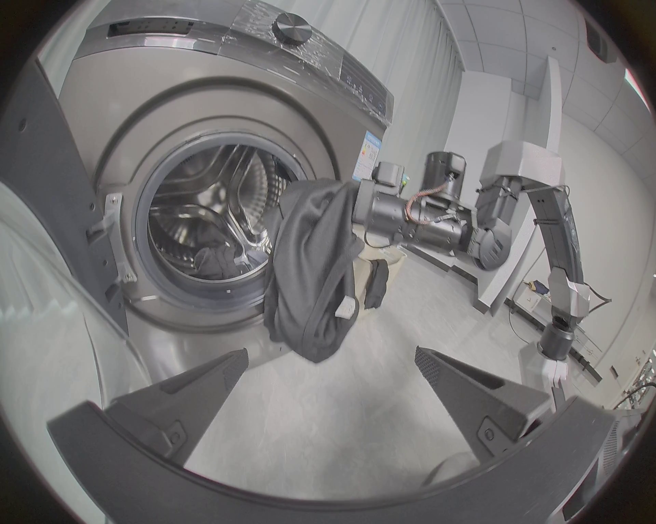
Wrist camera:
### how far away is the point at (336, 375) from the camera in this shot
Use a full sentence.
The camera sees the point at (336, 375) at a depth of 0.563m.

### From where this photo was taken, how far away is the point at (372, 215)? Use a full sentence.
Seen from the camera, the point at (372, 215) lies at a depth of 0.194m.

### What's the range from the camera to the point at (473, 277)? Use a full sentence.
The photo places the point at (473, 277) at a depth of 2.089m.

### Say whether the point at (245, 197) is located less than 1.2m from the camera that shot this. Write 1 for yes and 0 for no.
1

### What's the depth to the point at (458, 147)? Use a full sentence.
By my estimate, the point at (458, 147) is 1.744m from the camera.

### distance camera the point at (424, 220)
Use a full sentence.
The camera is separated from the point at (424, 220) by 0.189m.

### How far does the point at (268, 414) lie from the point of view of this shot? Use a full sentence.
The estimated depth of the point at (268, 414) from the camera is 0.387m.

